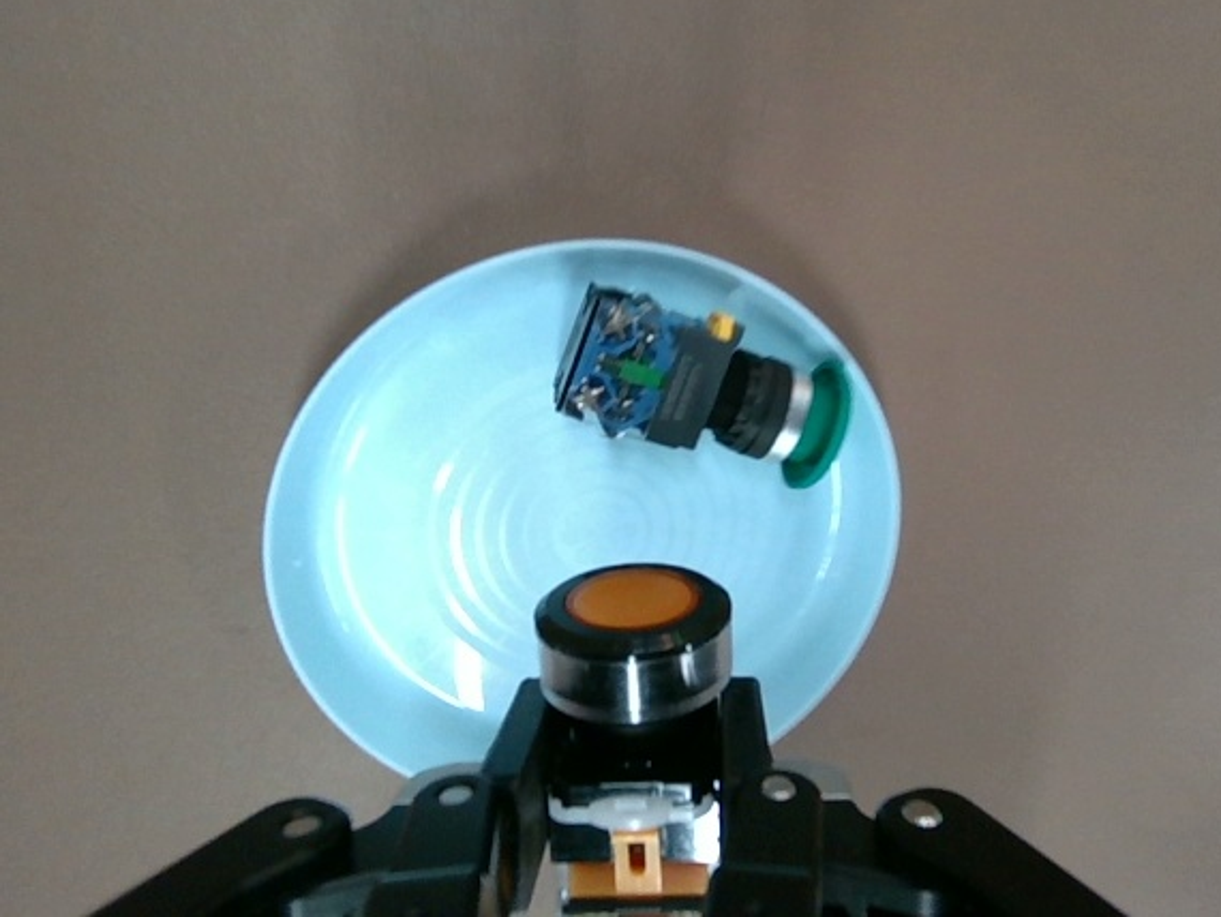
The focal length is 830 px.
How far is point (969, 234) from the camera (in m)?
0.26
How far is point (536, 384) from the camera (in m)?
0.24
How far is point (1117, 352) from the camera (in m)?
0.28
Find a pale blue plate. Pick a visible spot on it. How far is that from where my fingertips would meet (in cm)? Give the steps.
Where the fingertips would meet: at (640, 725), depth ≈ 16.4 cm
Pale blue plate: at (435, 498), depth ≈ 24.4 cm
Forward = object depth - fingertip depth = 24.4 - 16.4 = 8.0 cm
Right of the fingertips ≈ -6.5 cm
Down from the fingertips ≈ -3.7 cm
Total distance = √(forward² + right² + down²) = √(8.0² + (-6.5)² + (-3.7)²) = 11.0 cm
